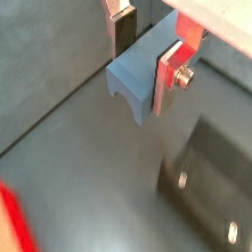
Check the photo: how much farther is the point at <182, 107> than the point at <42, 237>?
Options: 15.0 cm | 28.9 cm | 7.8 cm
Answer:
7.8 cm
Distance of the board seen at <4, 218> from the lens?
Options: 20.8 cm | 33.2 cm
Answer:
20.8 cm
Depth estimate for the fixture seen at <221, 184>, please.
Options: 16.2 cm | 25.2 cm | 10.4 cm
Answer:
25.2 cm
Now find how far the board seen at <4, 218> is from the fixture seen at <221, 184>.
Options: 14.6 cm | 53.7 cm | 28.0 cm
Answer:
28.0 cm
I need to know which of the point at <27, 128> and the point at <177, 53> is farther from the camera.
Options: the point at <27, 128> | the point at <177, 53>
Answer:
the point at <27, 128>
